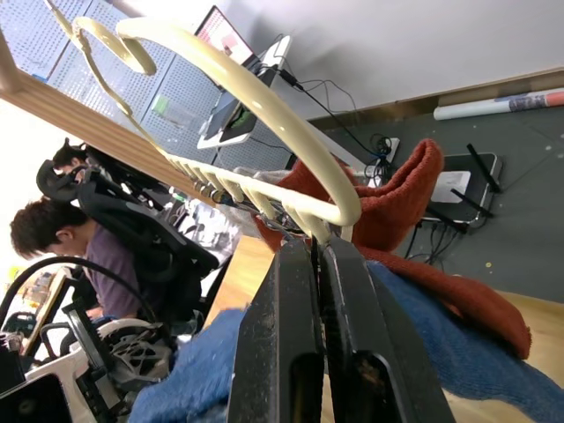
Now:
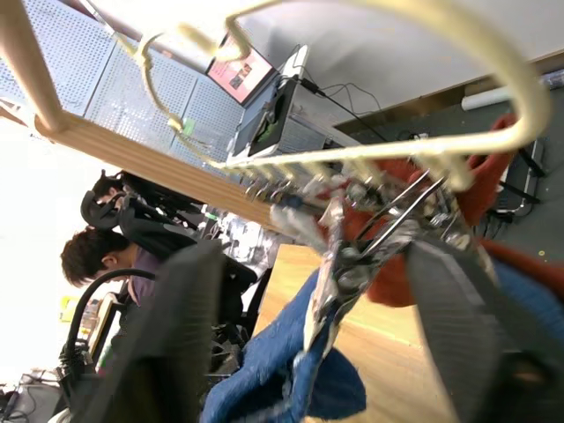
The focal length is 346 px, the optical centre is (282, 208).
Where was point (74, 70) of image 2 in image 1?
[40, 27]
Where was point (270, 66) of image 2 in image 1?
[250, 52]
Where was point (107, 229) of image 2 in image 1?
[65, 202]
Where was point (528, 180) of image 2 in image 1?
[485, 194]
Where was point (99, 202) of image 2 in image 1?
[58, 172]
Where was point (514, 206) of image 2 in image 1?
[469, 218]
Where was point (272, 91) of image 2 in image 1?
hidden
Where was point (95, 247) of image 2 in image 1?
[50, 219]
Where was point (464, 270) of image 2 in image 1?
on the gripper
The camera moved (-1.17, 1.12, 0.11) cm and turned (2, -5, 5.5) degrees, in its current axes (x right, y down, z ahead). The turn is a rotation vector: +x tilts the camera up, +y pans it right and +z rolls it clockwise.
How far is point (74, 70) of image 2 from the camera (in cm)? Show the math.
In image 1: (40, 27)
Lens distortion: small
Without the rotation = (40, 27) rotated by (-2, 5, -5.5) degrees = (72, 72)
Shift in x = 72 - 74 = -2 px, too small to triangulate
Depth by eye ≈ 137.8 cm
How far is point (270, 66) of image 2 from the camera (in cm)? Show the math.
In image 1: (250, 52)
Lens distortion: small
Without the rotation = (250, 52) rotated by (-2, 5, -5.5) degrees = (267, 69)
Shift in x = 267 - 270 = -3 px, too small to triangulate
Depth by eye ≈ 123.5 cm
